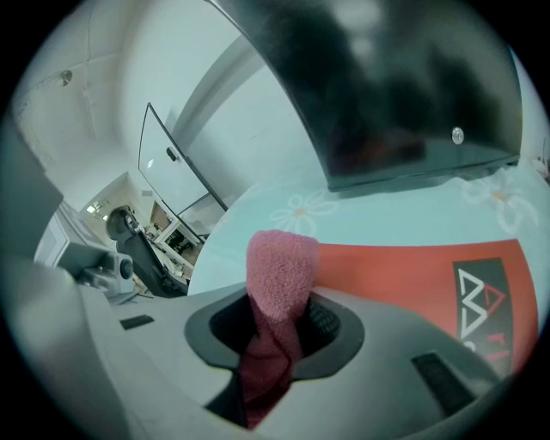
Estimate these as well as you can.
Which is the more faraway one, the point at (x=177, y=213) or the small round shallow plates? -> I can't tell, because I don't see any small round shallow plates.
